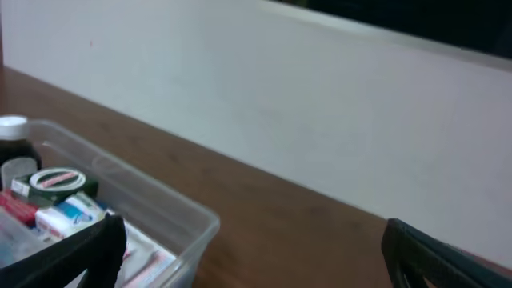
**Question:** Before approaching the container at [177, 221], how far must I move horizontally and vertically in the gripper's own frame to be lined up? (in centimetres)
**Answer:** Move 9 cm to the left and 14 cm down.

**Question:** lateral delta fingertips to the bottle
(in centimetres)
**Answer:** 29 cm to the left, more or less.

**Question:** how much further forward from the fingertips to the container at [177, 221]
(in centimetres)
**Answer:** About 17 cm.

